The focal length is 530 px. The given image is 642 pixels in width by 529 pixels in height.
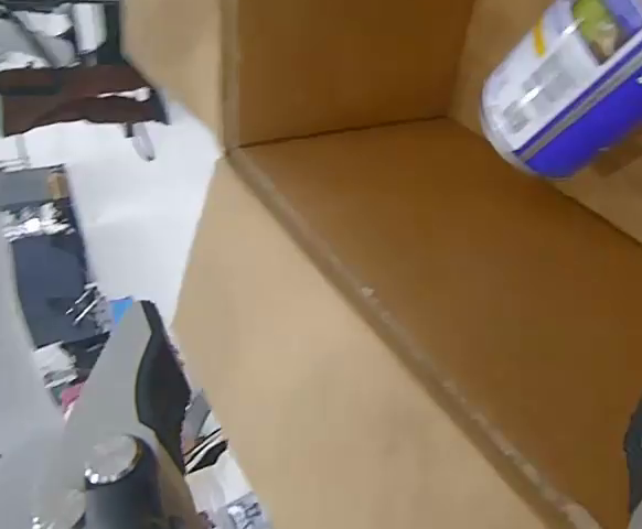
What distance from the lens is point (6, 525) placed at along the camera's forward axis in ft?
1.450

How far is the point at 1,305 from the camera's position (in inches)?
17.39

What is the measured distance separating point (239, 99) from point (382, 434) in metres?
0.179

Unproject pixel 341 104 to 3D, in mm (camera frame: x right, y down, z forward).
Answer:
(9, -90, 305)

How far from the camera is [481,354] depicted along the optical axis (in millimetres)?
185

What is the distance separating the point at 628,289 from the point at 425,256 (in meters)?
0.095

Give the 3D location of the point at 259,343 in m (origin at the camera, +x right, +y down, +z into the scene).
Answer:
(-0.030, 0.038, 0.259)

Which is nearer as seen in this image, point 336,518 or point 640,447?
point 640,447

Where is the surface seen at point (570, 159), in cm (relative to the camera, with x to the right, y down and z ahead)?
(10.9, -4.7, 22.2)

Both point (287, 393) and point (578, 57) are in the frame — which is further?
point (287, 393)

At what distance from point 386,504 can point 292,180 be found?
0.154m

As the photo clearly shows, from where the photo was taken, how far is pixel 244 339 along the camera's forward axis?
0.888ft

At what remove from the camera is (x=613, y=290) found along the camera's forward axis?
0.216 m

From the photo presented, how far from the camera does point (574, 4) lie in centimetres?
18.7

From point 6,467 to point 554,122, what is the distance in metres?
0.462

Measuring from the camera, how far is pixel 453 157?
303 mm

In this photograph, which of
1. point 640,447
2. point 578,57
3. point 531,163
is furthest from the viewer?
point 531,163

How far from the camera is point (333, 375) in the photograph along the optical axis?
0.706 ft

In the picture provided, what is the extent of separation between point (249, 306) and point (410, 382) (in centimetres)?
10.9

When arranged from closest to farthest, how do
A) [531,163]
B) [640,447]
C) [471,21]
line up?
[640,447]
[531,163]
[471,21]

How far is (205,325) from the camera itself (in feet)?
0.994

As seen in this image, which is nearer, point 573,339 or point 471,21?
point 573,339

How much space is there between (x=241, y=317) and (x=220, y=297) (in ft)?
0.078
